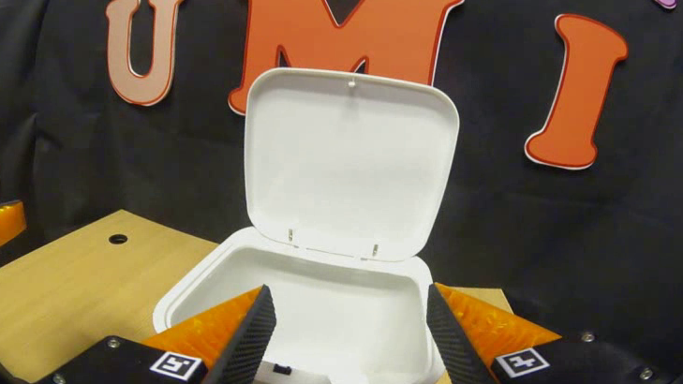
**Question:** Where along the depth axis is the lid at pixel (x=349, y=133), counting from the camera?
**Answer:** Roughly 26.1 centimetres from the viewpoint.

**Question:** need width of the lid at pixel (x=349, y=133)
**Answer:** Around 19.5 centimetres, I'd say.

